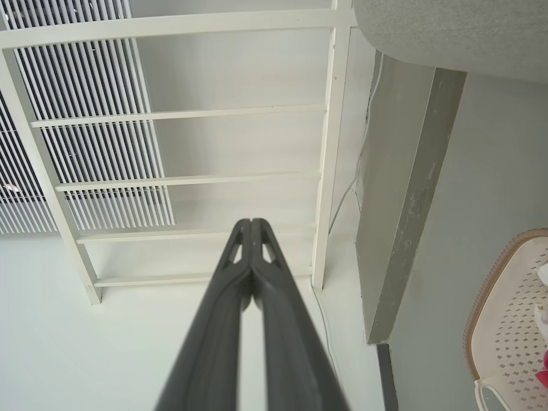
How far away does the basket at (499, 307) sit from the point where this was shot? (in centimeters)
The camera is separated from the basket at (499, 307) by 43.7 cm.

Who is nearer to the camera, the spot at (510, 349) or the spot at (63, 327)?
From the camera's viewpoint, the closer of the spot at (510, 349) and the spot at (63, 327) is the spot at (510, 349).

Between the spot at (358, 19) and the spot at (308, 148), which is further from where the shot was taken?
When the spot at (308, 148) and the spot at (358, 19) are compared by camera distance, the farther is the spot at (308, 148).

Give me the range from the camera to the spot at (86, 130). (in centimeters)
The spot at (86, 130) sits 71.9 cm from the camera.

How far is the basket at (499, 307) from the spot at (63, 327)? (in centimeters)
distance from the basket at (499, 307) to the spot at (63, 327) is roughly 124.3 cm

